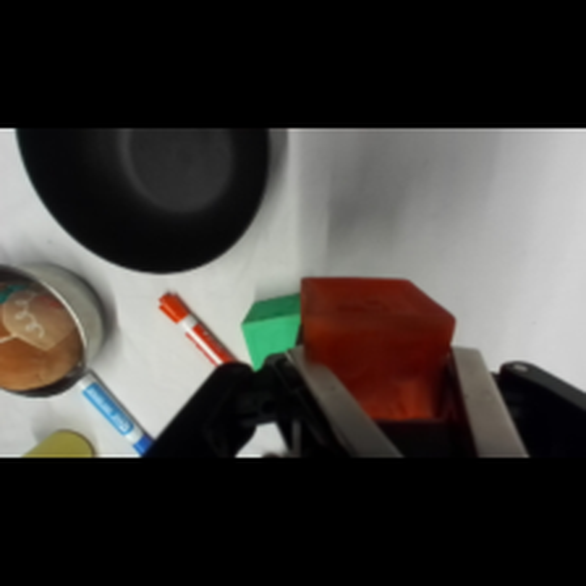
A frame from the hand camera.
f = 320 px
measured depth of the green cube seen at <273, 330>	257 mm
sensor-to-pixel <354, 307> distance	120 mm
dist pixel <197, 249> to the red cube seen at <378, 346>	183 mm
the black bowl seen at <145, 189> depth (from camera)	276 mm
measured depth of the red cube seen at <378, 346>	110 mm
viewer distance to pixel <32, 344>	250 mm
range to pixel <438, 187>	260 mm
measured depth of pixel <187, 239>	264 mm
